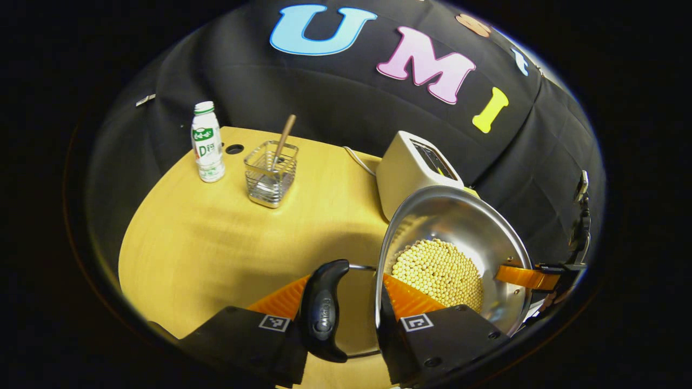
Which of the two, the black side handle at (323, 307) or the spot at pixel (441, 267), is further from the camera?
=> spot at pixel (441, 267)
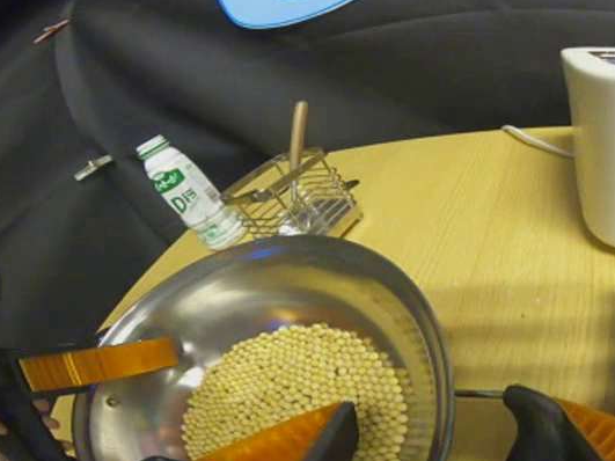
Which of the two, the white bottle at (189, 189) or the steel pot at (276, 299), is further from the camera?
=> white bottle
